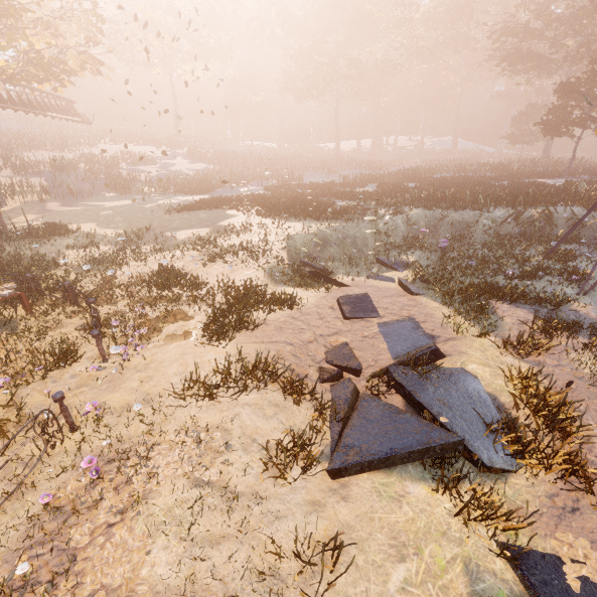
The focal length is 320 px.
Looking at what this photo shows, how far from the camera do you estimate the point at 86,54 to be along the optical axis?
24.0 m

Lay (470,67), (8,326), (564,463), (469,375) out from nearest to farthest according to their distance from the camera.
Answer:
1. (564,463)
2. (469,375)
3. (8,326)
4. (470,67)

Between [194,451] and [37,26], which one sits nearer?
[194,451]

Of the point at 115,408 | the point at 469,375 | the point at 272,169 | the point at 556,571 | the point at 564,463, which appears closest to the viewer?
the point at 556,571

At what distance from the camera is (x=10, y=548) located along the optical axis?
3.67 meters

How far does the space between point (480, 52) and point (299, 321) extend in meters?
69.9

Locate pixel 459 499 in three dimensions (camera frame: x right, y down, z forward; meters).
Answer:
(2.15, 2.69, 4.21)

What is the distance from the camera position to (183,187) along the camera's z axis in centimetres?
2938

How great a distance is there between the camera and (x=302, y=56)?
45191mm

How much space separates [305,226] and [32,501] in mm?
13118

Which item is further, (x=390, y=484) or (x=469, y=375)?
(x=469, y=375)

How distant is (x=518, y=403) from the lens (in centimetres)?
573

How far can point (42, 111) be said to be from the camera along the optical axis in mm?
27020

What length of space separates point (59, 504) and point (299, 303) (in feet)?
22.5

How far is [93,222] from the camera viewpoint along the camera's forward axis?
1871 cm

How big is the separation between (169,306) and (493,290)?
379 inches

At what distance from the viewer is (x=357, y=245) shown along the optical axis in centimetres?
1404

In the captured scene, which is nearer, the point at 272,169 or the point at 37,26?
the point at 37,26

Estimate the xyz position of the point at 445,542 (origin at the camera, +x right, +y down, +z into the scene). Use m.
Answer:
(1.76, 2.91, 3.77)

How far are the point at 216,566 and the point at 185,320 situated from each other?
5.98 metres

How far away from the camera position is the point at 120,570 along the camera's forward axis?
3.36m

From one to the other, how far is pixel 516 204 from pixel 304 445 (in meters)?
19.3

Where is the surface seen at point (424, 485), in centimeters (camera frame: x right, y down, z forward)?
(176, 262, 442)
